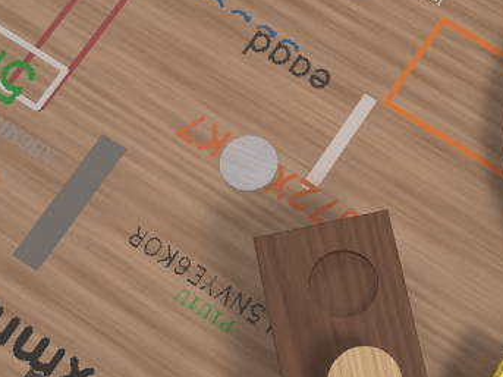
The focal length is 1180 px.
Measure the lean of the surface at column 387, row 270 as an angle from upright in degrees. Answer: 90
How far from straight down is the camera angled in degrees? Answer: 18
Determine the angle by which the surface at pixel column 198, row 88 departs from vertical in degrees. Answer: 90
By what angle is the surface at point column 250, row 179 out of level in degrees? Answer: 0
